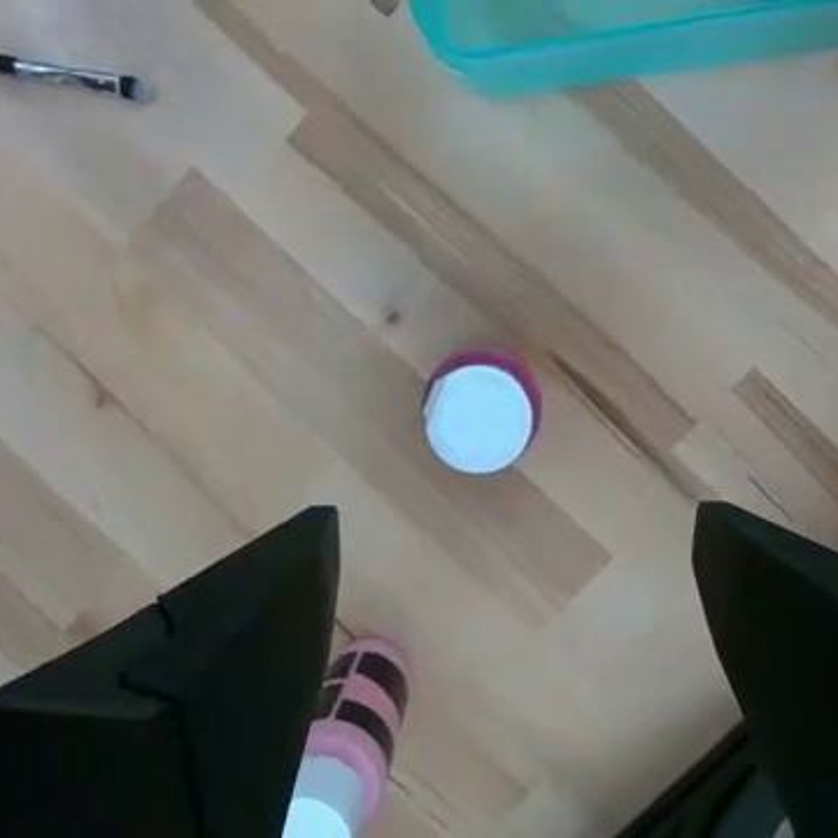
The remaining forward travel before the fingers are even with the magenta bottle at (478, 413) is 0.081 m.
